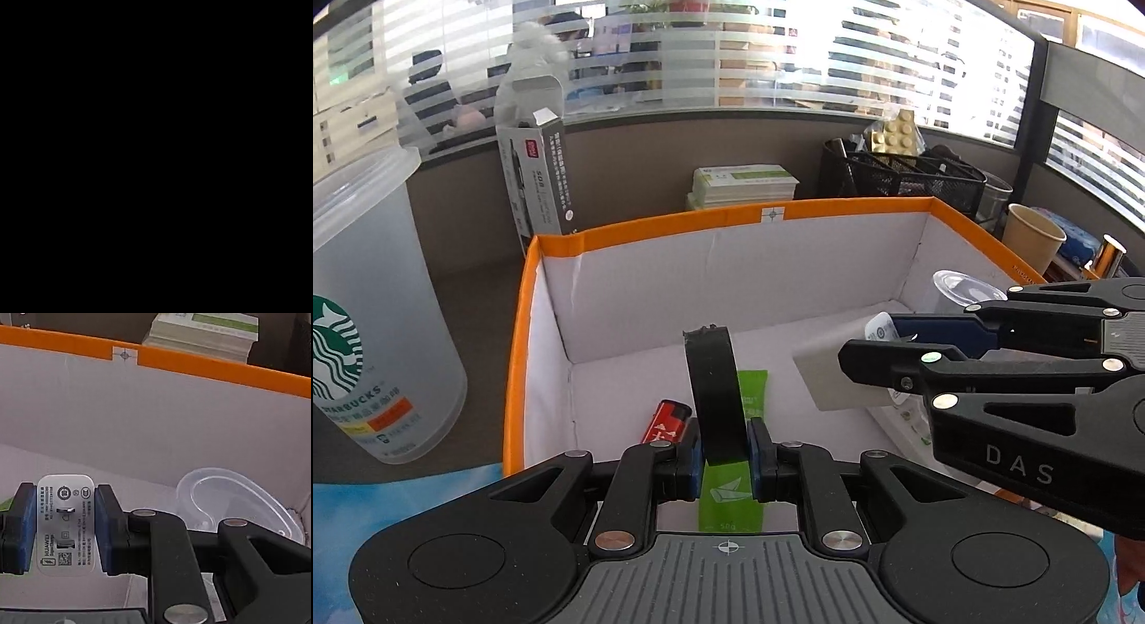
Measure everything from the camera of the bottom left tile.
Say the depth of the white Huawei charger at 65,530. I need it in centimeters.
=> 13.4 centimeters.
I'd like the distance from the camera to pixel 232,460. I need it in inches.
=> 10.6 inches.
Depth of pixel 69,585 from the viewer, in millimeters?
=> 231 millimeters.
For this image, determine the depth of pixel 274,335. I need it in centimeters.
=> 38.0 centimeters.
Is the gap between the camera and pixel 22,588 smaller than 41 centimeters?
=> Yep.
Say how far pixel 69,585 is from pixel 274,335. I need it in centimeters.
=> 29.3 centimeters.
